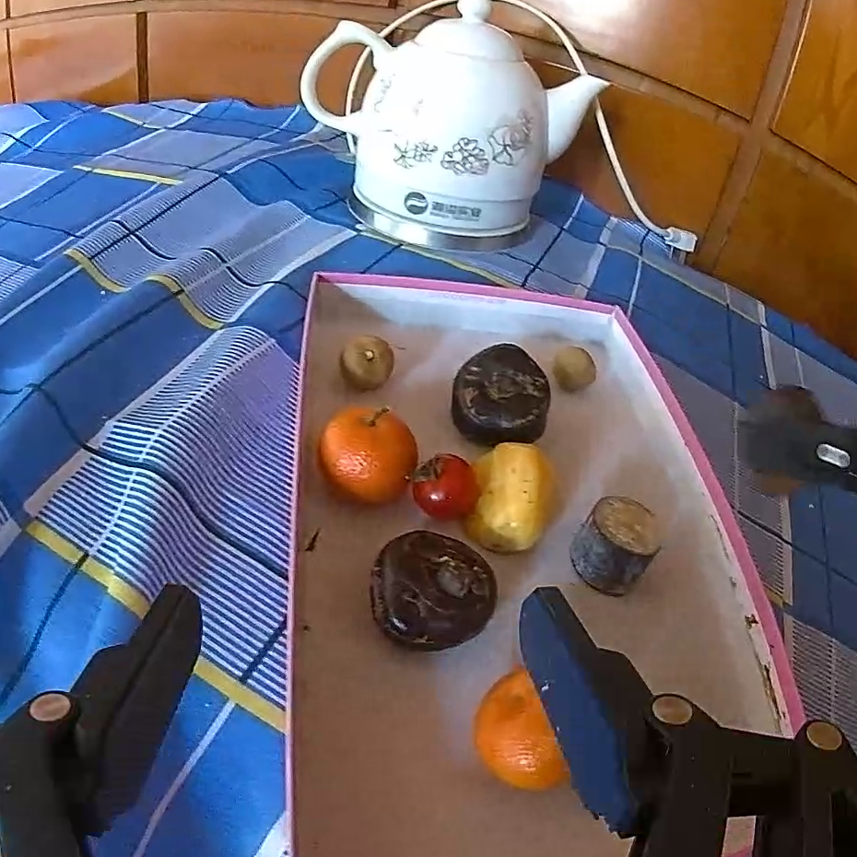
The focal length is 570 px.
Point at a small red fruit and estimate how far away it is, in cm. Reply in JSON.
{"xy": [447, 488], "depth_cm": 21.8}
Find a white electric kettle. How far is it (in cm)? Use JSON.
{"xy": [457, 130], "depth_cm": 34.0}
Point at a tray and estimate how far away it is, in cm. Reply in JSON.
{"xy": [411, 850], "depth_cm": 14.1}
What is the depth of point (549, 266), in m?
0.406
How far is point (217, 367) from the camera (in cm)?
26.4
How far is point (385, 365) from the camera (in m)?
0.269
